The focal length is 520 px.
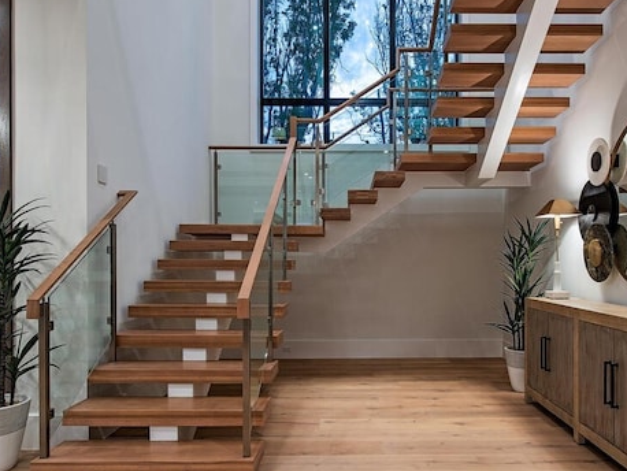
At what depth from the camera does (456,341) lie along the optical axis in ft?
20.2

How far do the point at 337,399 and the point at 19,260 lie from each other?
256 centimetres

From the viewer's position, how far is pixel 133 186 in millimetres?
4277

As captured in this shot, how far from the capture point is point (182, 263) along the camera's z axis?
461 centimetres

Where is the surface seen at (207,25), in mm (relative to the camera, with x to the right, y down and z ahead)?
(-1313, -2631, 6862)

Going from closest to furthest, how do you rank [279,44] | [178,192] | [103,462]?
1. [103,462]
2. [178,192]
3. [279,44]

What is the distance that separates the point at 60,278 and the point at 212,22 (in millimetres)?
5147

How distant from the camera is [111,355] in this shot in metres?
3.61

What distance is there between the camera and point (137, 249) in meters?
4.28

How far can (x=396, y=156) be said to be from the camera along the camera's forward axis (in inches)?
214

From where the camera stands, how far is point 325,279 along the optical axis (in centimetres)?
639

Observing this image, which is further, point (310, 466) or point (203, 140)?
point (203, 140)

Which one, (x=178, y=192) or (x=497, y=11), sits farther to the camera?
(x=178, y=192)

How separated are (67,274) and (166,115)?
94.2 inches

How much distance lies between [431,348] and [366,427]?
9.23ft

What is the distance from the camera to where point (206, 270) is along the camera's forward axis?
491 cm

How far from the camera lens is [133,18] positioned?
434cm

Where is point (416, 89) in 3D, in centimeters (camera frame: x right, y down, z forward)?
(103, -144, 518)

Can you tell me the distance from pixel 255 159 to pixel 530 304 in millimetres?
3487

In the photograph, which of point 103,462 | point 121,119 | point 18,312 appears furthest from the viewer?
point 121,119

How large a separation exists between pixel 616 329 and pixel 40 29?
394 cm

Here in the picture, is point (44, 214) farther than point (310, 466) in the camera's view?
Yes

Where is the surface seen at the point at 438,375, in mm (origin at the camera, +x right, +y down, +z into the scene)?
(1275, 1428, 5125)
